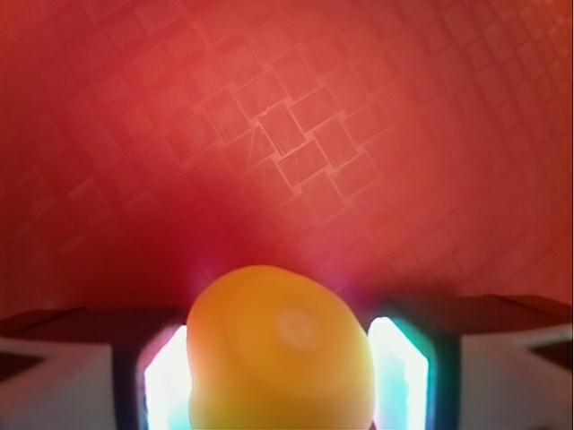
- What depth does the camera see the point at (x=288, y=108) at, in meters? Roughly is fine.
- 0.07 m
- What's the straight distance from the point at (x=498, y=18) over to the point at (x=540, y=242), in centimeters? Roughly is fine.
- 7 cm
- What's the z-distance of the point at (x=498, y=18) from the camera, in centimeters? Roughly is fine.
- 7 cm
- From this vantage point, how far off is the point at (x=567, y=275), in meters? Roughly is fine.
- 0.09 m
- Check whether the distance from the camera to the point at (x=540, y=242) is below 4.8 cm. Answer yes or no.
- No
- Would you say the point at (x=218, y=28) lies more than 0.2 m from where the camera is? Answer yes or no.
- No
